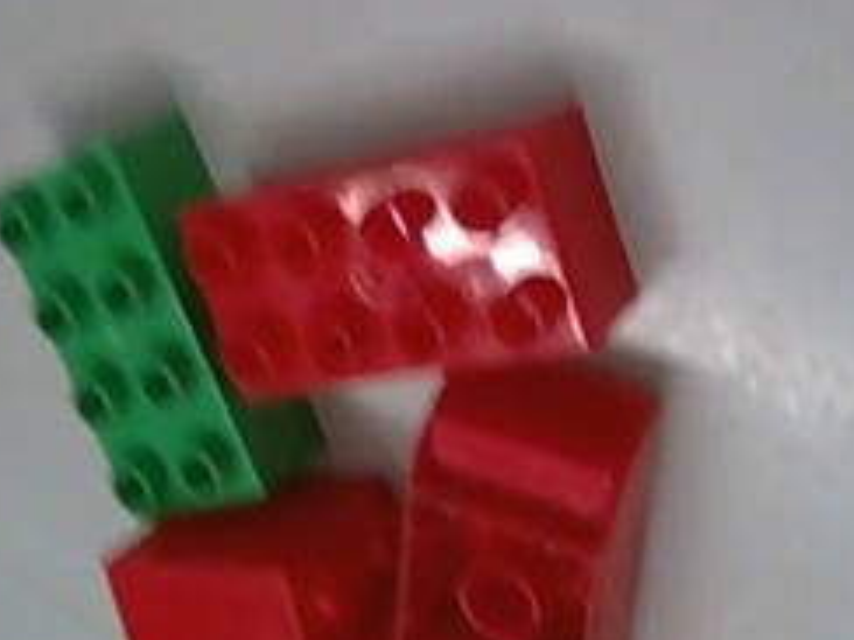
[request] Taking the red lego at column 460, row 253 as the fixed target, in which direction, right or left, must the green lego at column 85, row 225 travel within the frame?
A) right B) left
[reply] A
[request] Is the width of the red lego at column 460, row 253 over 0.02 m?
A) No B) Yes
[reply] B
